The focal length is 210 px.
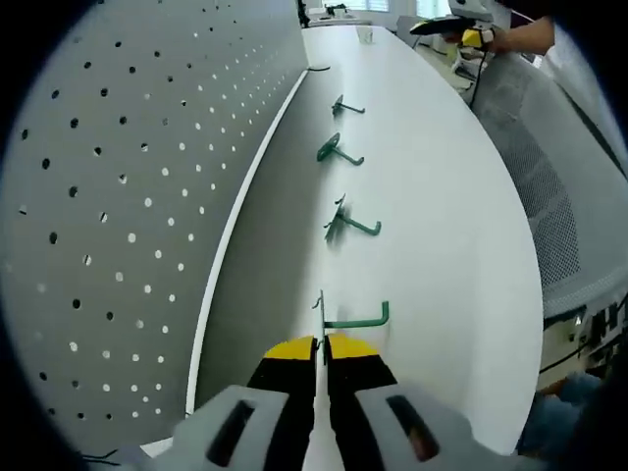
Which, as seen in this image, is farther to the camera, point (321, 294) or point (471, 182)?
point (471, 182)

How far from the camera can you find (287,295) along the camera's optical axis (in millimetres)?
168

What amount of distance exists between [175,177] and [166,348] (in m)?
0.131

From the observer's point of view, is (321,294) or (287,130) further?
(287,130)

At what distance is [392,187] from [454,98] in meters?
0.324

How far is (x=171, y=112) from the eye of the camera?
100 mm

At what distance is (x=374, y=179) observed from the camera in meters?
0.208

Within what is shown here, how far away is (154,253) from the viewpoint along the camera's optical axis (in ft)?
0.359

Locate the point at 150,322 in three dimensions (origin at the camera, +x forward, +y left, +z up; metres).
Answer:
(0.102, 0.116, -0.058)

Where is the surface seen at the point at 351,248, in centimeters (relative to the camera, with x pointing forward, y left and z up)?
(17.9, -3.0, -0.8)

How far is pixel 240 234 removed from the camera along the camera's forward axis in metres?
0.202

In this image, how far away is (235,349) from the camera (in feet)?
0.500

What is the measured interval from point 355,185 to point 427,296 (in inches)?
5.05

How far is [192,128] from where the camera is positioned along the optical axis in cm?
12.7

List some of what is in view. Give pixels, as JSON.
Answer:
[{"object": "white pegboard", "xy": [108, 226]}, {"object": "green hook", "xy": [355, 324]}]

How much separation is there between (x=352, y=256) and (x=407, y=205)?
77mm

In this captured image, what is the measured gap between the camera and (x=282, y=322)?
0.159 m

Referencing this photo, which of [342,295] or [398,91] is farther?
[398,91]
